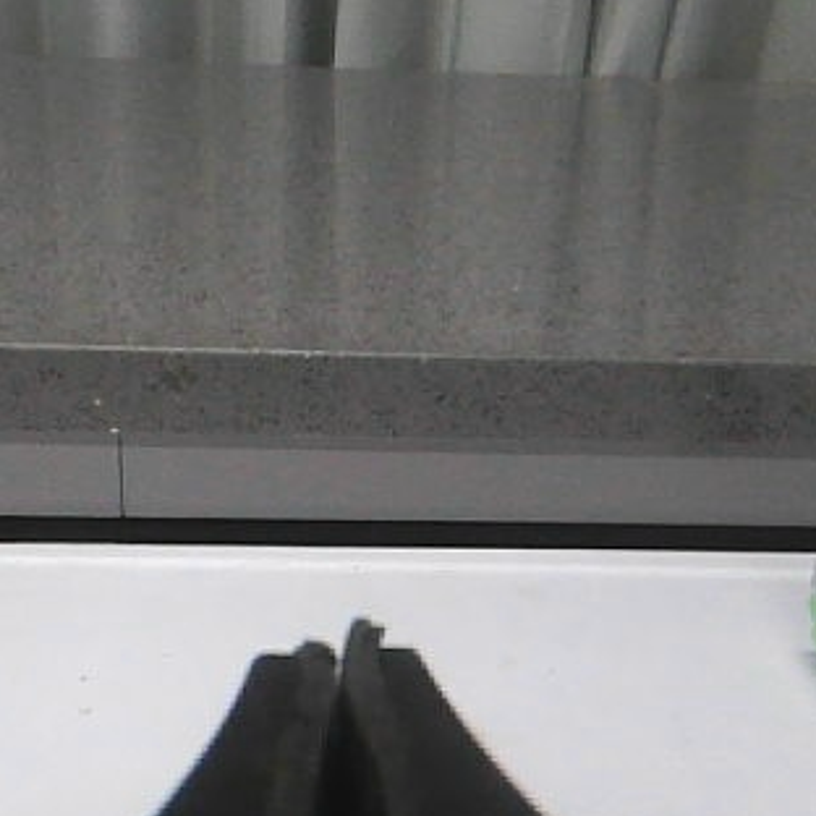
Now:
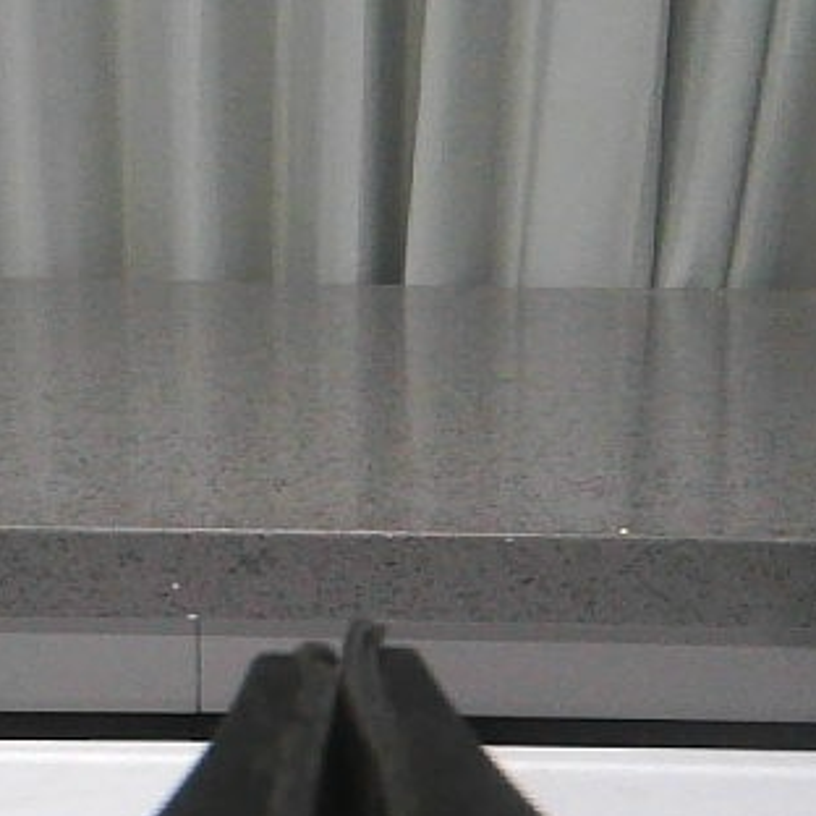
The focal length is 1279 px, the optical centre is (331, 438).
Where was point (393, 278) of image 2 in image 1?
[322, 59]
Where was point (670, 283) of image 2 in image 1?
[603, 71]
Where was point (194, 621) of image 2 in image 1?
[116, 434]
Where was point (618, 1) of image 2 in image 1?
out of view
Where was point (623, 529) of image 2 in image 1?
[534, 349]
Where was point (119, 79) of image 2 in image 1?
out of view
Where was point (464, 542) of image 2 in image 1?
[379, 361]
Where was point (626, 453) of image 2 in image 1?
[542, 266]
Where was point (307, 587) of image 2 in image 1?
[226, 402]
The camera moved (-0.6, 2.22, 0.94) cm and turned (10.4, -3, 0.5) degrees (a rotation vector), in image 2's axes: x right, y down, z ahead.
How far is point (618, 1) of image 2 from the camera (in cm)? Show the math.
In image 1: out of view, so can't triangulate
Depth ≈ 105.8 cm
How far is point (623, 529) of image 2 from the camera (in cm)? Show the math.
In image 1: (534, 349)
Lens distortion: small
With the camera's turn undone = (534, 349) rotated by (-10.4, 3, -0.5) degrees = (605, 580)
Shift in y = 580 - 529 = 51 px
Pixels from centre = 580 - 438 = 142 px
Depth = (focal length · move down - pixels from centre · move ahead) / shift = (1279 · 2.22 - 142 · 0.94) / 51 = (2839.38 - 133.48) / 51 = 2705.9 / 51 = 53.1 cm
